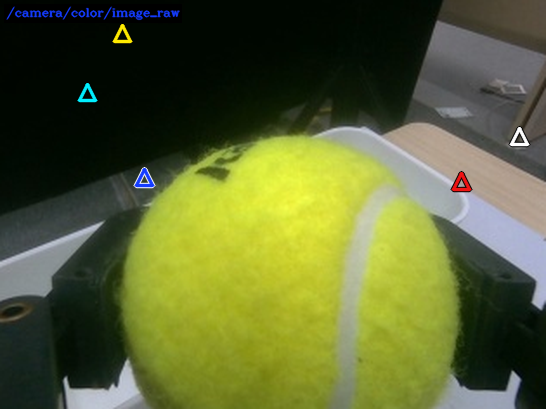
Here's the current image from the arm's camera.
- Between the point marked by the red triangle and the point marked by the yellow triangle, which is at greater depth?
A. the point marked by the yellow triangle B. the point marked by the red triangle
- A.
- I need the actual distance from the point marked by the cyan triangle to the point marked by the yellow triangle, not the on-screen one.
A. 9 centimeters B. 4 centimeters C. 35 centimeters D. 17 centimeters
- D.
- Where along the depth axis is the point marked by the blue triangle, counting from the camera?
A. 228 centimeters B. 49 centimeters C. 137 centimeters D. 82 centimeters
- C.
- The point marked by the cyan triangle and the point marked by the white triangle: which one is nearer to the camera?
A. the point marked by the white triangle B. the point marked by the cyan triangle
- B.
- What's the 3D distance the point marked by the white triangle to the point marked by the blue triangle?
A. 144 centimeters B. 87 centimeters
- A.
